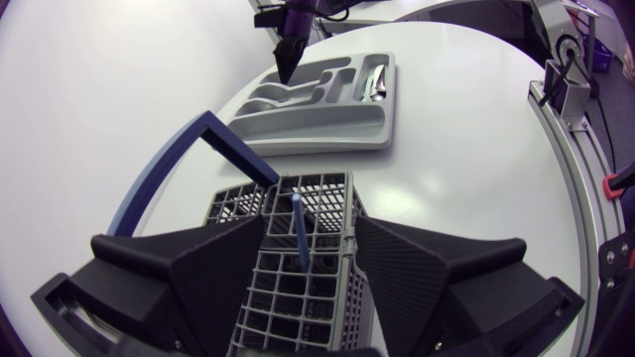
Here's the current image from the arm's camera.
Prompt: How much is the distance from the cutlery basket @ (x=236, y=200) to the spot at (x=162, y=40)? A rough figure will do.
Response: 73 centimetres

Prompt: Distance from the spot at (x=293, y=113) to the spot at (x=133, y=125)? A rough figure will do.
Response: 49 centimetres

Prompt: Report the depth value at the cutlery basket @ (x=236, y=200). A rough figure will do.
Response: 20 centimetres

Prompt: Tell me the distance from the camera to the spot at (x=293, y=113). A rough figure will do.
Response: 41 centimetres

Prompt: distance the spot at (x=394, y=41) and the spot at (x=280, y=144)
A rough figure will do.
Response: 46 centimetres

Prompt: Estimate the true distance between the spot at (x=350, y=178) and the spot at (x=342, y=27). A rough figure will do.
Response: 111 centimetres

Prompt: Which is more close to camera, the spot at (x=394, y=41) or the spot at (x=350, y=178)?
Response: the spot at (x=350, y=178)

